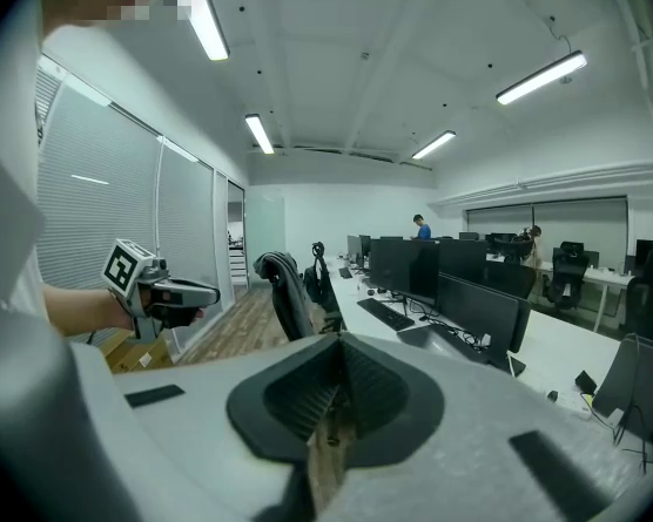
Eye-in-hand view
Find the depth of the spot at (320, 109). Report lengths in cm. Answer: 276.3 cm
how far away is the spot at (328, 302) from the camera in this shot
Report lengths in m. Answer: 2.160 m
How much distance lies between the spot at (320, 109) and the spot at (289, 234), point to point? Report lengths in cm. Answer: 286.2 cm
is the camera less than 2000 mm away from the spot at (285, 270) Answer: yes
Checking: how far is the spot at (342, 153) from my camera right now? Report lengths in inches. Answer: 169.3 in
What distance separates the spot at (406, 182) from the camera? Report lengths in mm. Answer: 4542 mm
